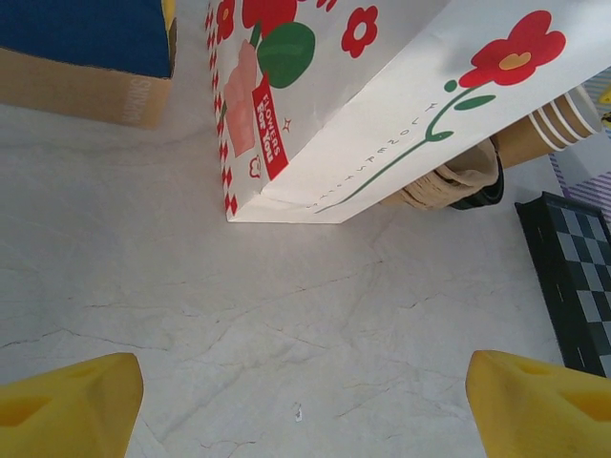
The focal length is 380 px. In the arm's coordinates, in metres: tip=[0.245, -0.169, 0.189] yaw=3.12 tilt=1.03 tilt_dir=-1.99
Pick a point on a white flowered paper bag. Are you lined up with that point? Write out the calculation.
White flowered paper bag: pixel (382, 86)
Where the gripper would land if lowered vertically: (146, 397)
Offset right in the picture ≈ 0.041 m
Offset up in the picture ≈ 0.119 m
Picture right, in the arm's axes = (cos(yaw), sin(yaw)) = (cos(3.12), sin(3.12)) = (-1.000, 0.022)
Picture up, in the arm's axes = (-sin(yaw), cos(yaw)) = (-0.022, -1.000)
Move = offset right × picture right + offset up × picture up = 0.041 × (-1.000, 0.022) + 0.119 × (-0.022, -1.000) = (-0.044, -0.118) m
Target = tip + move = (0.245, -0.169) + (-0.044, -0.118) = (0.201, -0.287) m
Distance to move = √((-0.044)² + (-0.118)²) = 0.126 m
Lined up (within 0.02 m)? 0.126 ≥ 0.02, so no
